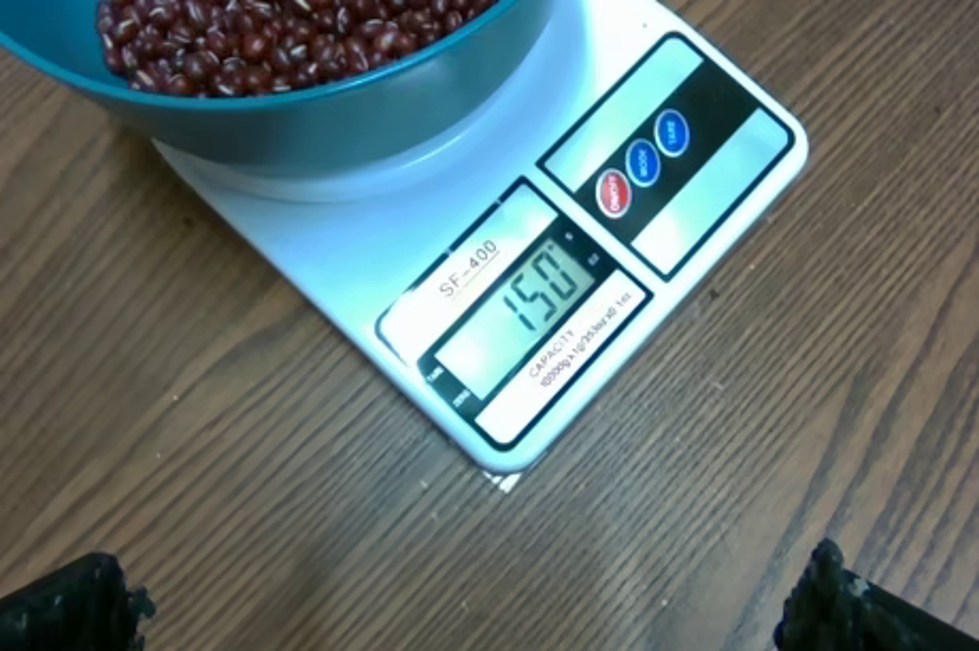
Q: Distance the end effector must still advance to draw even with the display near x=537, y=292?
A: ~12.8 cm
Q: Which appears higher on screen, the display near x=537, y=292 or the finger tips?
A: the display near x=537, y=292
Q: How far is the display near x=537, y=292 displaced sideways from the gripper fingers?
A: right by 2.1 cm
